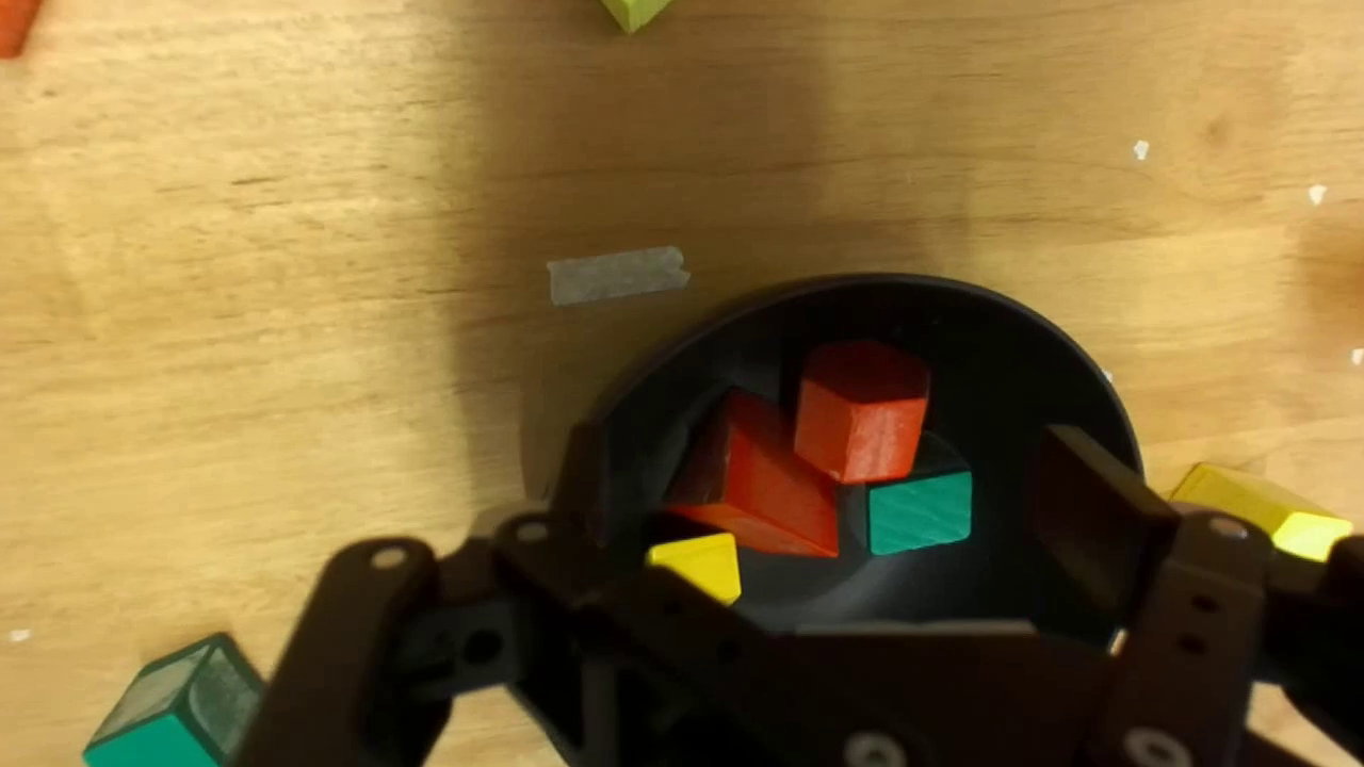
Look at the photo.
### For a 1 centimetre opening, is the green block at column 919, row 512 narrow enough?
Nope.

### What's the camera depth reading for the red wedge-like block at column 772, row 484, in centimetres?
Approx. 22.4 centimetres.

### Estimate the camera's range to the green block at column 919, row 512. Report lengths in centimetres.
Approx. 23.3 centimetres.

